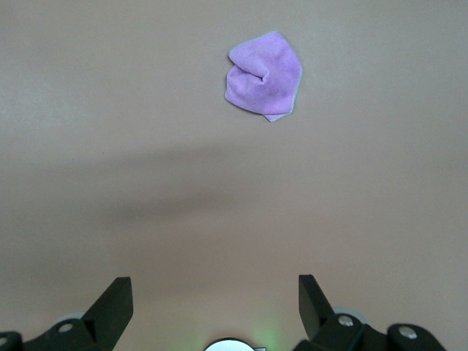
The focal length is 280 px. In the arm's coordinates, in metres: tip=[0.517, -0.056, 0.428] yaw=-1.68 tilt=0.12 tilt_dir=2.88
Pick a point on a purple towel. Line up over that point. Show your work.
Purple towel: at (264, 77)
Spot straight below the gripper: (232, 156)
Offset right in the image ≈ 0.060 m
Offset up in the image ≈ 0.151 m
Image right, in the arm's axes = (cos(yaw), sin(yaw)) = (cos(-1.68), sin(-1.68)) = (-0.109, -0.994)
Image up, in the arm's axes = (-sin(yaw), cos(yaw)) = (0.994, -0.109)
Move = offset right · image right + offset up · image up = 0.060 · (-0.109, -0.994) + 0.151 · (0.994, -0.109) = (0.144, -0.076) m
Target = tip + move = (0.517, -0.056) + (0.144, -0.076) = (0.661, -0.132) m
Distance to move = √(0.144² + (-0.076)²) = 0.163 m
Lined up to begin with (within 0.02 m)? 0.163 ≥ 0.02, so no
